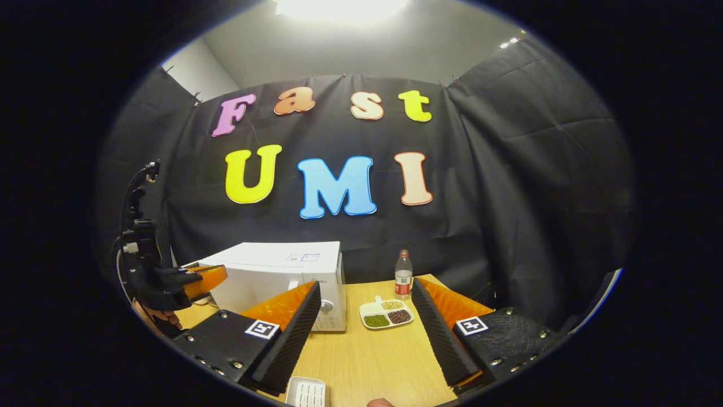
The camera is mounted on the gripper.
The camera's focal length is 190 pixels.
Between the bottle @ (403, 275) and the surface at (347, 89), the object deeper in the scene is the surface at (347, 89).
The distance from the bottle @ (403, 275) to the surface at (347, 89) is 111.0 centimetres.
The photo places the surface at (295, 247) at a depth of 58.3 centimetres.
